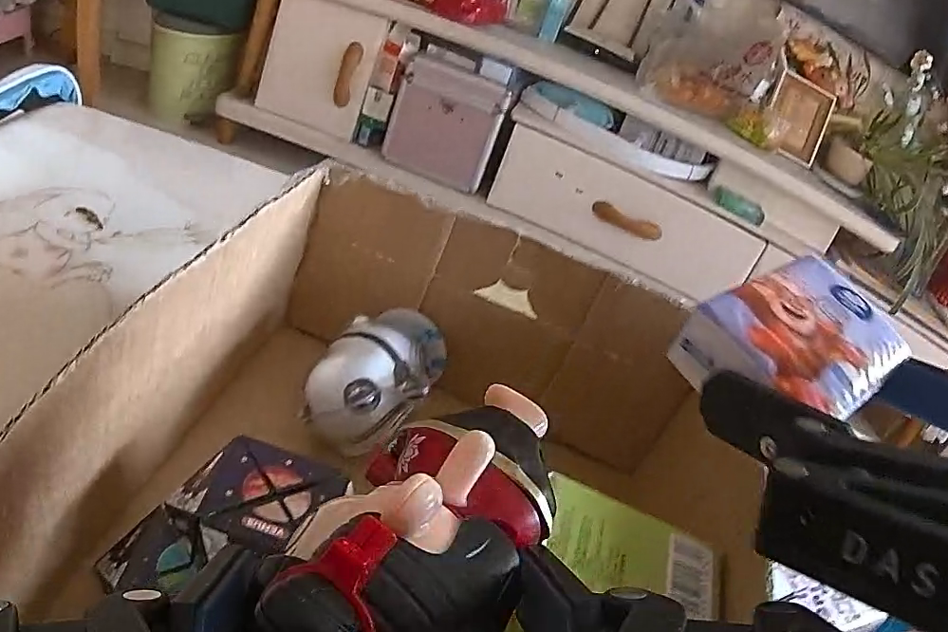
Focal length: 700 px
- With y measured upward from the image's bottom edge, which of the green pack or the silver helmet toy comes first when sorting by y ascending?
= the green pack
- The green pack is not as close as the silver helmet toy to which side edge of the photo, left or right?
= left
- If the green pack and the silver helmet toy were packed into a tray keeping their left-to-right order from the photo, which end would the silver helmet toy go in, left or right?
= left
